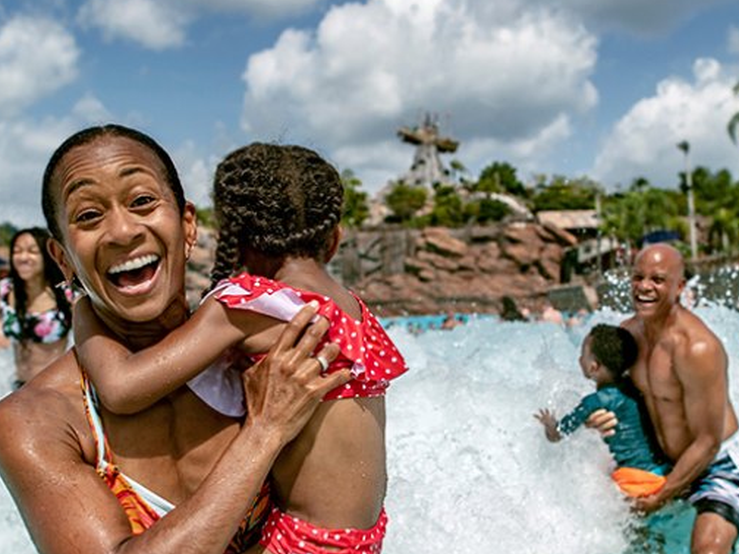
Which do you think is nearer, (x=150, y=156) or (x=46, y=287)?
(x=150, y=156)

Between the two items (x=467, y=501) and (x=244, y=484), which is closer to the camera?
(x=244, y=484)

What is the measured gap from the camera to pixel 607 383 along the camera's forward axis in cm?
440

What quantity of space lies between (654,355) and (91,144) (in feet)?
10.4

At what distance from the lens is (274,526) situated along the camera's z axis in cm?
171

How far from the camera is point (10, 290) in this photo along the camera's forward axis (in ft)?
19.3

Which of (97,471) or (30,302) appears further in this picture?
(30,302)

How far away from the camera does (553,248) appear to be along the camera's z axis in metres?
43.0

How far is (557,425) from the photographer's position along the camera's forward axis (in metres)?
4.53

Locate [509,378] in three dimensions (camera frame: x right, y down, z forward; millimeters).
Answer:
(1265, 920, 8046)

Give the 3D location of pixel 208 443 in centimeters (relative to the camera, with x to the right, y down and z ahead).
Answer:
(-31, 32, 175)

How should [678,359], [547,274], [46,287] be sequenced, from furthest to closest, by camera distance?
1. [547,274]
2. [46,287]
3. [678,359]

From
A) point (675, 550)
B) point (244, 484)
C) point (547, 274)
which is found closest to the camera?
point (244, 484)

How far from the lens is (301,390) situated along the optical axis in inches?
62.4

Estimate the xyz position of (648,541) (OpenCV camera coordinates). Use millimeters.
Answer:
(1440, 1364, 4553)

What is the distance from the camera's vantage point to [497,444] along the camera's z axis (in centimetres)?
533

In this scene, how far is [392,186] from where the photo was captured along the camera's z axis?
206 ft

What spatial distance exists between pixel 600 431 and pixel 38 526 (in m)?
3.25

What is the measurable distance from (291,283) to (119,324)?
35 cm

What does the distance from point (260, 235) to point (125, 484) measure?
58 centimetres

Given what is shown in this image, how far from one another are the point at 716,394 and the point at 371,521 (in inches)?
105

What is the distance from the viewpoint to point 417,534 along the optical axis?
4556 mm

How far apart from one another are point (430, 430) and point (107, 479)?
13.4 ft
